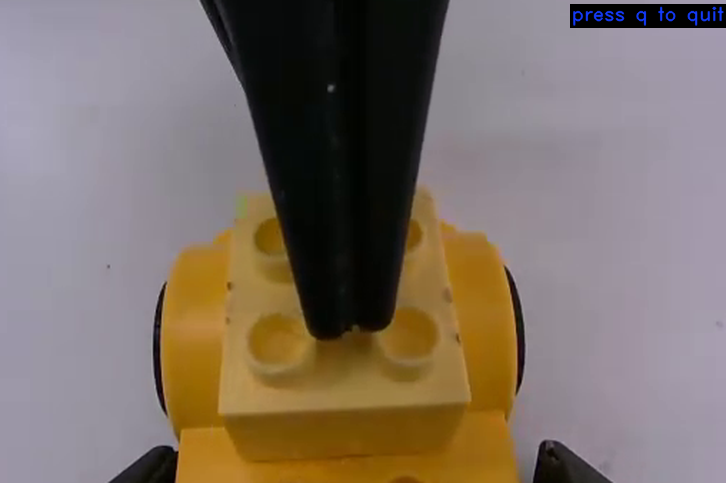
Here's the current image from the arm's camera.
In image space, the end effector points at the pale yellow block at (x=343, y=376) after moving up.
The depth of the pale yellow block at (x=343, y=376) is 0.070 m.
